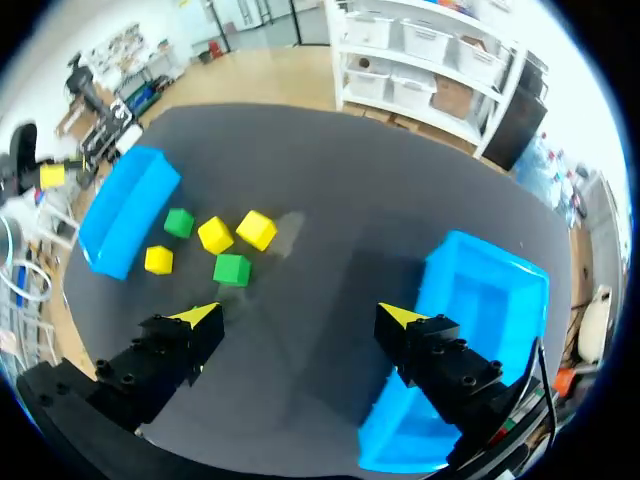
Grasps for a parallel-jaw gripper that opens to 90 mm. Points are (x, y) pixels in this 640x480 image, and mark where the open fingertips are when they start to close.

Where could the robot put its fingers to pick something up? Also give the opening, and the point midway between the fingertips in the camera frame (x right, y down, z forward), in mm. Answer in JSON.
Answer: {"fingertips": [[241, 218], [280, 252]], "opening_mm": 72, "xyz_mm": [-57, 1, 248]}

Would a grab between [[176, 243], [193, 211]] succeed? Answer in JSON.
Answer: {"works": true}

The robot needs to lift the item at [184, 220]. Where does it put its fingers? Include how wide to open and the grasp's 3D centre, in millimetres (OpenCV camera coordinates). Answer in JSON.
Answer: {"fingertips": [[169, 236], [197, 216]], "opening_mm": 58, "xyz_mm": [-182, -10, 272]}

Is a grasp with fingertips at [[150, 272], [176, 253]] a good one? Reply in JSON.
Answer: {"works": true}

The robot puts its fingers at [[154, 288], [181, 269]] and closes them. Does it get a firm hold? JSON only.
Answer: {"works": false, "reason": "slips"}

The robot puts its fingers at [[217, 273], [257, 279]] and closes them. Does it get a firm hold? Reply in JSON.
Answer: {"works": true}

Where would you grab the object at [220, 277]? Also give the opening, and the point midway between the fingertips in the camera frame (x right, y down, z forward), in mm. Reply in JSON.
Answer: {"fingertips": [[227, 300], [246, 245]], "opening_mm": 69, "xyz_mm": [-81, 45, 231]}

